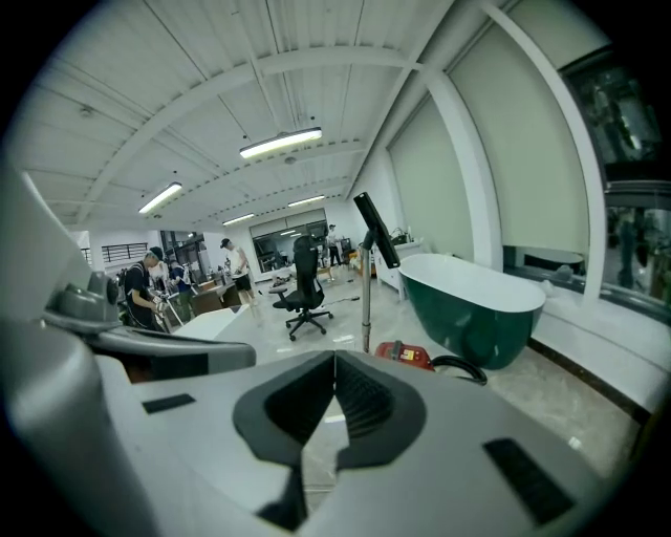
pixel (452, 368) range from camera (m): 0.87
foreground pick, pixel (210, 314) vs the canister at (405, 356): canister at (405, 356)
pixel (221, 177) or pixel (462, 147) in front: pixel (462, 147)
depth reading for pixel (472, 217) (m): 1.17
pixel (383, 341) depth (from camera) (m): 1.42
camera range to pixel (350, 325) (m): 1.85
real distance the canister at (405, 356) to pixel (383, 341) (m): 0.81
